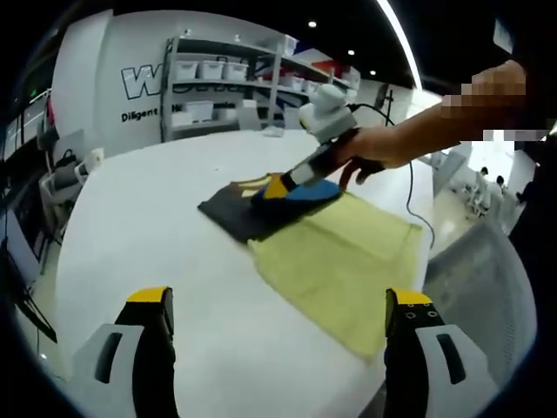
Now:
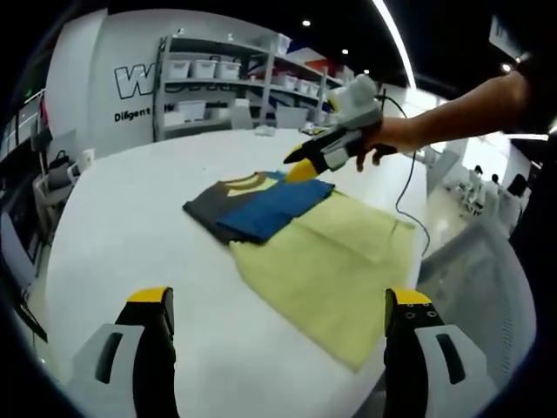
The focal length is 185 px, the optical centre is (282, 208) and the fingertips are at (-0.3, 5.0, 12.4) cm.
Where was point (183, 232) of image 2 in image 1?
[198, 232]
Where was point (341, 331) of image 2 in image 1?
[355, 326]
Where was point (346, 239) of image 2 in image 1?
[357, 238]
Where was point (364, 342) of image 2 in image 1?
[375, 336]
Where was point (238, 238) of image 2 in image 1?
[255, 237]
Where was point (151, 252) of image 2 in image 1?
[166, 251]
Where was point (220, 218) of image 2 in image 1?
[236, 217]
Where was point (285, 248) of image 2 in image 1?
[300, 247]
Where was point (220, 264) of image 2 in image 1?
[237, 262]
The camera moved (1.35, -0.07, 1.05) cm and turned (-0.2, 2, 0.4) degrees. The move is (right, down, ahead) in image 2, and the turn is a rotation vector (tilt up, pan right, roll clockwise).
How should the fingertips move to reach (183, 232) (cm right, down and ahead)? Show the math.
In image 1: (198, 232)
Lens distortion: too large to triangulate
Depth by eye ≈ 27.3 cm
Right of the camera ≈ -16.3 cm
Down from the camera ≈ 4.0 cm
Offset = (right, down, depth) − fingertips = (-16.3, 4.0, 27.3) − (-0.3, 5.0, 12.4) = (-16.0, -1.0, 14.9) cm
Between the fingers? no
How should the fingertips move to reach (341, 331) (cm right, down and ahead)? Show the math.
In image 1: (355, 326)
Lens distortion: too large to triangulate
Depth by eye ≈ 16.8 cm
Right of the camera ≈ 6.7 cm
Down from the camera ≈ 13.9 cm
Offset = (right, down, depth) − fingertips = (6.7, 13.9, 16.8) − (-0.3, 5.0, 12.4) = (7.0, 8.9, 4.4) cm
Between the fingers? no
